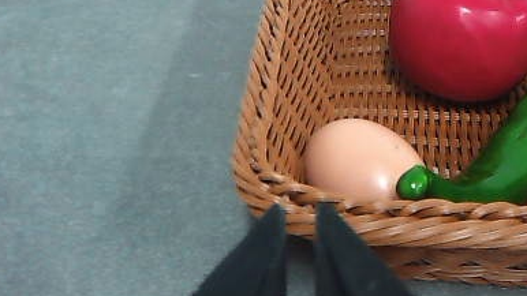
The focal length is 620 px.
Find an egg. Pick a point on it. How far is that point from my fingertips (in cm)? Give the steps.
Where the fingertips would meet: pixel (305, 221), depth ≈ 12.3 cm
Egg: pixel (355, 160), depth ≈ 24.0 cm
Forward = object depth - fingertip depth = 24.0 - 12.3 = 11.7 cm
Right of the fingertips ≈ 2.0 cm
Down from the fingertips ≈ 0.4 cm
Straight-line distance = √(forward² + right² + down²) = √(11.7² + 2.0² + 0.4²) = 11.9 cm
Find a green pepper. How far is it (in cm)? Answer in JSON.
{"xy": [526, 150], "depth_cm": 26.3}
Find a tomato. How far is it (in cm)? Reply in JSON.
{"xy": [468, 27], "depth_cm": 29.1}
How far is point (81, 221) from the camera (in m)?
0.273
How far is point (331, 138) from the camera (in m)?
0.248
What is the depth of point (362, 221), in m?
0.198
